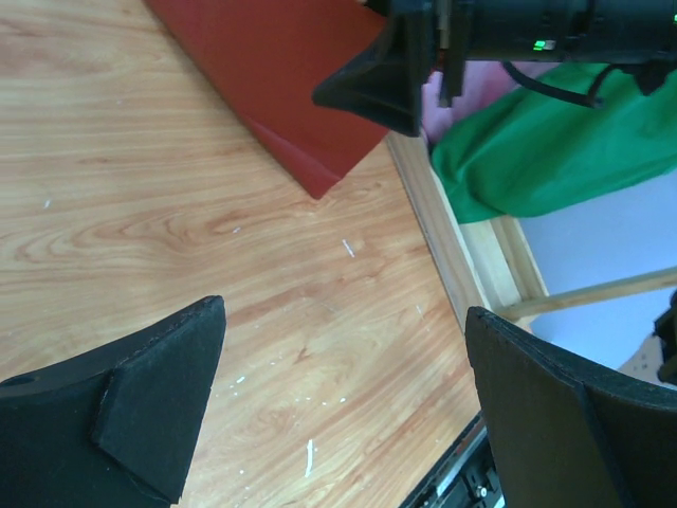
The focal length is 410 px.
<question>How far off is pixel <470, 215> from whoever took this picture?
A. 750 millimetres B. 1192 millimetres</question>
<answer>A</answer>
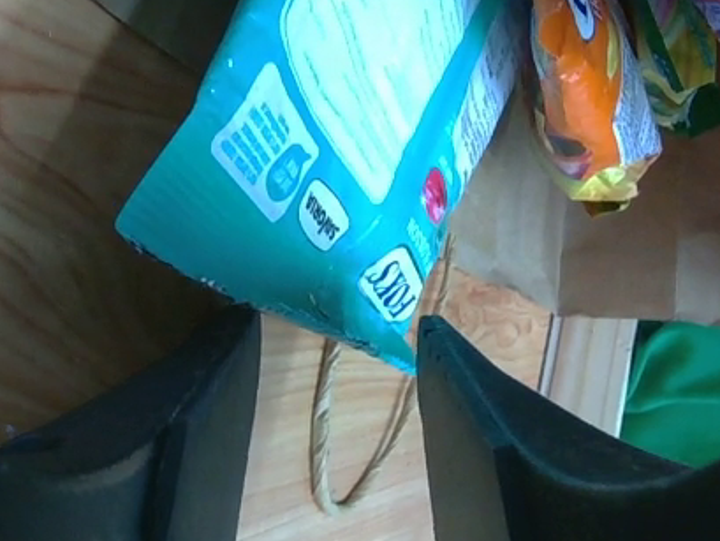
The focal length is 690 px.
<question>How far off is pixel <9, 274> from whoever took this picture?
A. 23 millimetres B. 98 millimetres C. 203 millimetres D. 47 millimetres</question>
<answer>B</answer>
